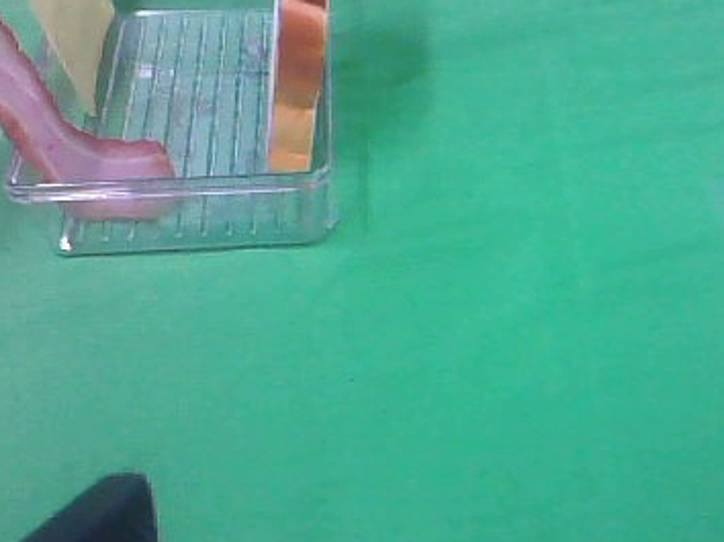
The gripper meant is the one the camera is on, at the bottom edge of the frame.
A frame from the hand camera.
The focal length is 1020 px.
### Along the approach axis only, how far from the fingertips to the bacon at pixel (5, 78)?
12.8 inches.

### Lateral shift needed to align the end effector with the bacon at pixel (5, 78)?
Left by 6.9 inches.

